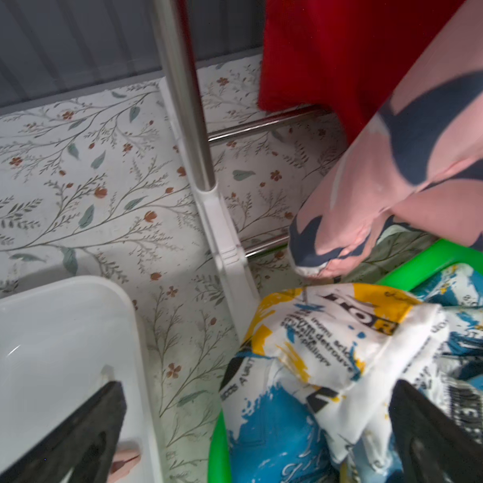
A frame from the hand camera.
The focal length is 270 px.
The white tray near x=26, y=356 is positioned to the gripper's left.
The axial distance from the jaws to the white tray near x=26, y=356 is 0.124 m.
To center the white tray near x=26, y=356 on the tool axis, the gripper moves 0.221 m to the left and 0.123 m down.
